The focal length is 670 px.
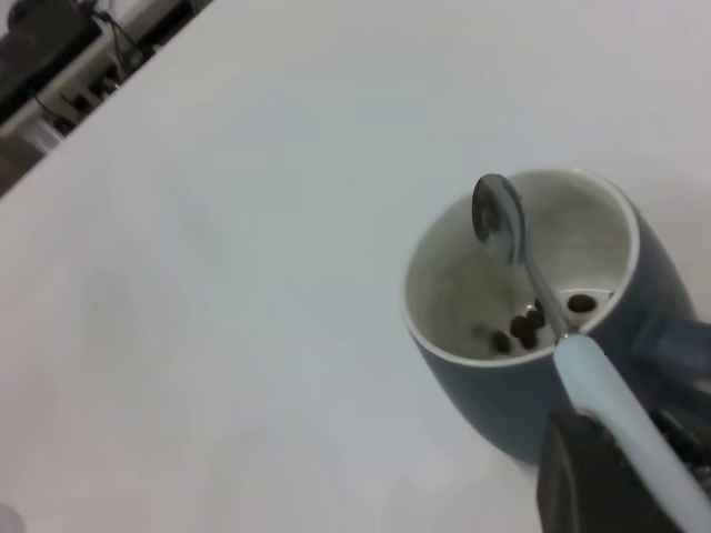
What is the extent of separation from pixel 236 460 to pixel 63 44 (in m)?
0.97

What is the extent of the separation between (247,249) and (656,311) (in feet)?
0.98

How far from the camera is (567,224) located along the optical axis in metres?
0.24

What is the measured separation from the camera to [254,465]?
34.2 cm

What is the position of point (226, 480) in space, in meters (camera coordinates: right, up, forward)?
(-0.063, -0.106, 0.347)

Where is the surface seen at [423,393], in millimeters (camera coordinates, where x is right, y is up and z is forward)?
(34, -56, 313)

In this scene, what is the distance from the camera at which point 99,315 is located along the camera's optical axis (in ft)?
1.64

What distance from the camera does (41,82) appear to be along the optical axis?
1114mm

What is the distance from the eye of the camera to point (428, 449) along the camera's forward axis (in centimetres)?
29.6

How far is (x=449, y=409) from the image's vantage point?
0.30m

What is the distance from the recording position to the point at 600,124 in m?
0.35

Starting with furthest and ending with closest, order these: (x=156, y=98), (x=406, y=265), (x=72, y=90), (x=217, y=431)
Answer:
1. (x=72, y=90)
2. (x=156, y=98)
3. (x=217, y=431)
4. (x=406, y=265)

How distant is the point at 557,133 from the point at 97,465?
0.32 metres

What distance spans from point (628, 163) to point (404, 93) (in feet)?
0.57

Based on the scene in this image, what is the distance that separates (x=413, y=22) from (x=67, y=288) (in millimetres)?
340

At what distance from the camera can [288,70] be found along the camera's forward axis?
0.55 metres

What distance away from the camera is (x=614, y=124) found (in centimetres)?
34.1

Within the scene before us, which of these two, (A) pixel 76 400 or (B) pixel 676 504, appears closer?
(B) pixel 676 504

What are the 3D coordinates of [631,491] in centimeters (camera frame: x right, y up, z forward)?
(3.9, -3.0, 9.4)

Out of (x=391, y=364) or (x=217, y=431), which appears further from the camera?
(x=217, y=431)

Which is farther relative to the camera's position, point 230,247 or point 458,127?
point 230,247

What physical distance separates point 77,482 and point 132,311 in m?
0.12

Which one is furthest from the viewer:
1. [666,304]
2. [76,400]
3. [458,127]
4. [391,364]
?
[76,400]
